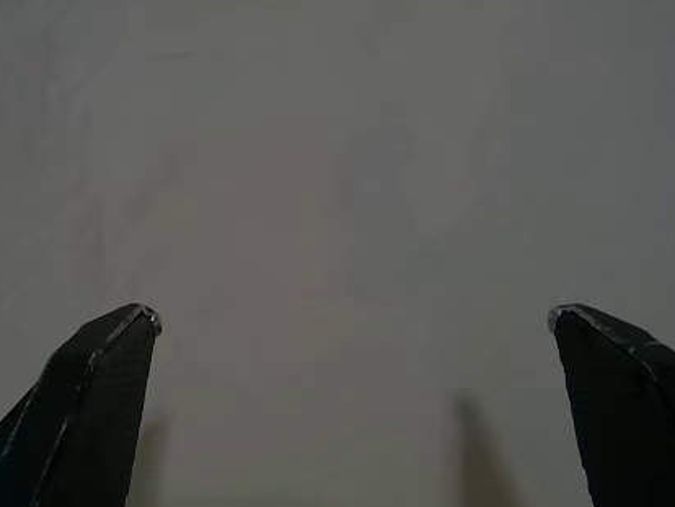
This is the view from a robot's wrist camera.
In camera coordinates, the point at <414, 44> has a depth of 23.2 centimetres.
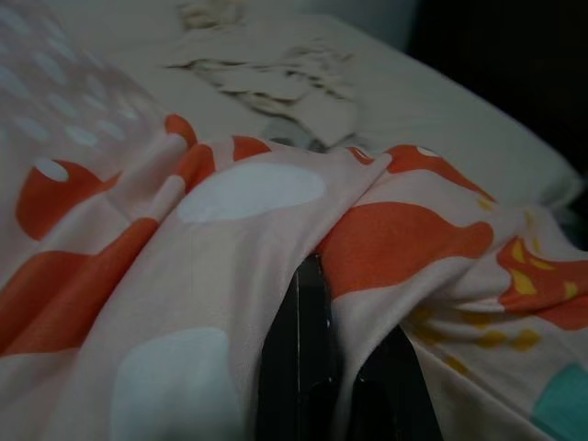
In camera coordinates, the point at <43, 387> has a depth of 8.4 centimetres.
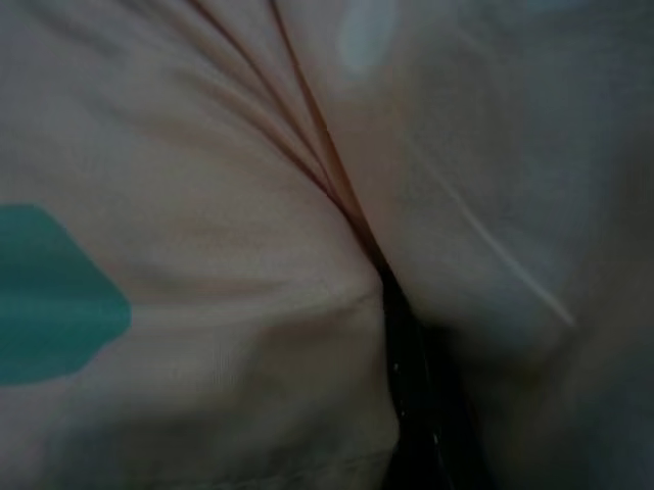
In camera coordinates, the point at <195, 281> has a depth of 7.5 centimetres.
